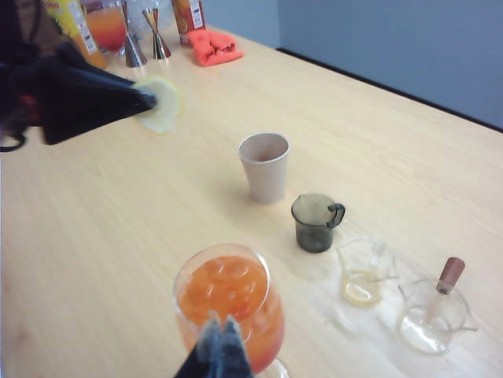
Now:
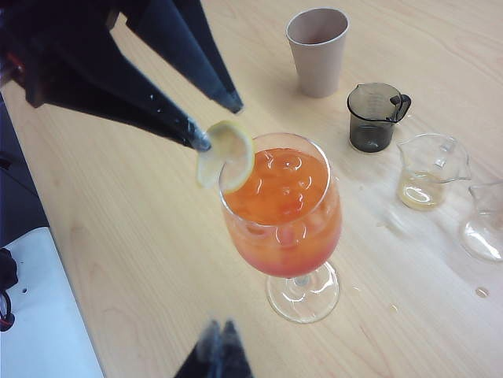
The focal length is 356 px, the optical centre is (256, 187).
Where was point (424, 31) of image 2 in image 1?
[354, 150]
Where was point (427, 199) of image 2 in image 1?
[368, 296]
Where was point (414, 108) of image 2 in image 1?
[349, 213]
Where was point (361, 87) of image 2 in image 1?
[303, 197]
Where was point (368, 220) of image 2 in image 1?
[317, 318]
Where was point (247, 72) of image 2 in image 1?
[204, 180]
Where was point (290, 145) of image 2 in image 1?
[237, 254]
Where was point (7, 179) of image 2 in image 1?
out of view
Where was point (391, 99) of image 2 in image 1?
[328, 207]
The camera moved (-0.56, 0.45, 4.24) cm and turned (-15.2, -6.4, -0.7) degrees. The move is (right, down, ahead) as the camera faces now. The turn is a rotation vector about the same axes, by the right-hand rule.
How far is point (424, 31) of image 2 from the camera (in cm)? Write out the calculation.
Match in image 1: (354, 150)
Lens distortion: small
With the camera's turn undone = (354, 150) rotated by (15.2, 6.4, 0.7) degrees = (408, 47)
Disparity in x = 408 − 424 = -16 px
Pixels from centre = 408 − 256 = 152 px
Depth = (focal length × move right − pixels from centre × move ahead) / disparity = (356 × (-0.56) − 152 × 4.24) / (-16) = (-199.36 − 644.48) / (-16) = -843.84 / (-16) = 52.7 cm
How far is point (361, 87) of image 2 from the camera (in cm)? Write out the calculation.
Match in image 1: (303, 197)
Lens distortion: small
With the camera's turn undone = (303, 197) rotated by (15.2, 6.4, 0.7) degrees = (347, 101)
Disparity in x = 347 − 361 = -14 px
Pixels from centre = 347 − 256 = 91 px
Depth = (focal length × move right − pixels from centre × move ahead) / disparity = (356 × (-0.56) − 91 × 4.24) / (-14) = (-199.36 − 385.84) / (-14) = -585.2 / (-14) = 41.8 cm
